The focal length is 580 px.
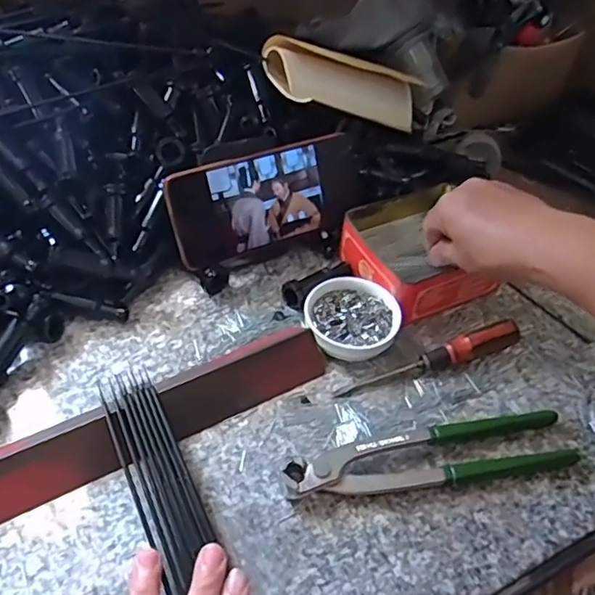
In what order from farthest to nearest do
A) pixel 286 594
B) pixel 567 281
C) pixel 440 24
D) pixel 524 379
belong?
pixel 440 24 → pixel 524 379 → pixel 567 281 → pixel 286 594

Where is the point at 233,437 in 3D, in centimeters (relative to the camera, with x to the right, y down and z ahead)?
(-4.4, 9.6, 39.2)

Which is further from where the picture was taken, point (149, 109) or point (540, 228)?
point (149, 109)

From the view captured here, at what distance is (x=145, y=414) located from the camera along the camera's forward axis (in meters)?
0.370

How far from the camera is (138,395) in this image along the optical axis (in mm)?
375

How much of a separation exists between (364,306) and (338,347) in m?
0.049

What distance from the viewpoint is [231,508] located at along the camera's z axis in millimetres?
358

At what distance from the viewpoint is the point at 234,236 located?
47.6 cm

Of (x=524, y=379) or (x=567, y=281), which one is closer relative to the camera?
(x=567, y=281)

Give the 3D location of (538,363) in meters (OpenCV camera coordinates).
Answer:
(0.191, 0.052, 0.456)

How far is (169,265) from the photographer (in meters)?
0.502

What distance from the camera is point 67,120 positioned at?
0.493 meters

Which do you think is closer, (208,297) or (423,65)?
(208,297)

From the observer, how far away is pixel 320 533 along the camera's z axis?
1.152 ft

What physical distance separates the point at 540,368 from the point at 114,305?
0.340m

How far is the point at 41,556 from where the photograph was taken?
0.331 metres

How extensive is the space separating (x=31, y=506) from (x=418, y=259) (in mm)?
349

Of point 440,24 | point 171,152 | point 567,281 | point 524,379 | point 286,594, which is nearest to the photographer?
point 286,594

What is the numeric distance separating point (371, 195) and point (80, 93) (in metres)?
0.269

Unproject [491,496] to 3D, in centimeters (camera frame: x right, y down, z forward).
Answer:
(12.7, 13.0, 37.6)

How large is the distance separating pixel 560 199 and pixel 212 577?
561 millimetres

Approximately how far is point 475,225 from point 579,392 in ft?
0.516

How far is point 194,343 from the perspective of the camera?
44.6 cm
